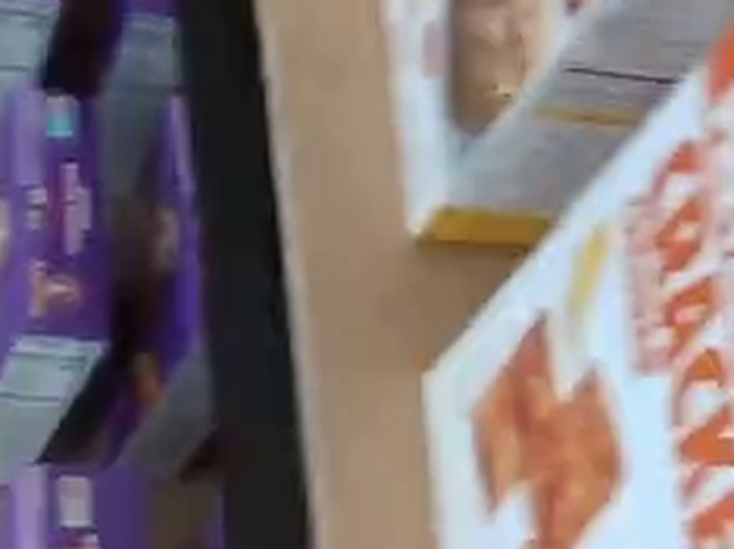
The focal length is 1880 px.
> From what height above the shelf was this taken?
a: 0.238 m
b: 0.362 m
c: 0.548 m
b
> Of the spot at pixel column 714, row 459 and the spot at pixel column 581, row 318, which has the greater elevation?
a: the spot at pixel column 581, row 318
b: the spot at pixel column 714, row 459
b
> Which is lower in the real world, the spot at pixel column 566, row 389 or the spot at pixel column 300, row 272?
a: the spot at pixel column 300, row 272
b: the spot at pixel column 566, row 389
a
